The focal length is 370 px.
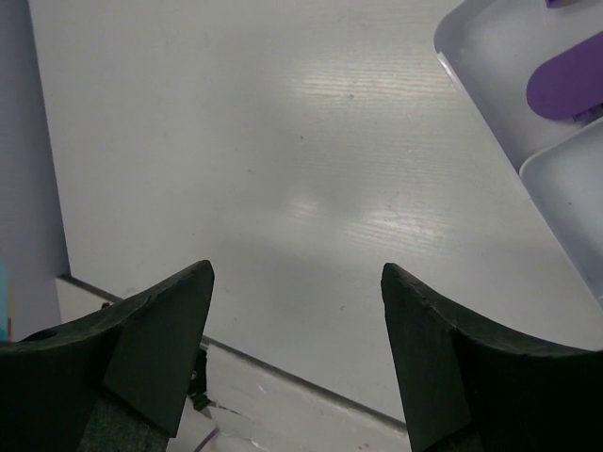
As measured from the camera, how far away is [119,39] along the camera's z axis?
46.8 cm

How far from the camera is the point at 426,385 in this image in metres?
0.090

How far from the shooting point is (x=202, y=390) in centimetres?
53.7

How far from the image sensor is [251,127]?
15.39 inches

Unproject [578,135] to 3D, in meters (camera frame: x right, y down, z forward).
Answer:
(0.179, -0.059, 0.244)

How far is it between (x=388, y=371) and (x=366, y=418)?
0.224 ft

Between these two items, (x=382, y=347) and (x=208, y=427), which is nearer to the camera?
(x=382, y=347)

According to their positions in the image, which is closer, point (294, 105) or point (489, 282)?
point (489, 282)

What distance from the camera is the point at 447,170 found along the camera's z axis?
0.982 feet

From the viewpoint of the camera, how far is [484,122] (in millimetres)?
241

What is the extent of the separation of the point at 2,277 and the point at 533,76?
2.585ft

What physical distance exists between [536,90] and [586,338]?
0.615 ft

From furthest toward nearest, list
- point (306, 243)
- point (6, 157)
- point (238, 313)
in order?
point (6, 157) > point (238, 313) > point (306, 243)

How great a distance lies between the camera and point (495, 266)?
29.7 centimetres

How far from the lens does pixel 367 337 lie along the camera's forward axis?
37.6 centimetres

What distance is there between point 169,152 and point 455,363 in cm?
46.0

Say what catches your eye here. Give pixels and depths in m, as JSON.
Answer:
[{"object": "tray", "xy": [499, 56], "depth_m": 0.261}]

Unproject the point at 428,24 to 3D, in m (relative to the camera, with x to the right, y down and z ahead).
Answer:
(0.092, -0.153, 0.281)
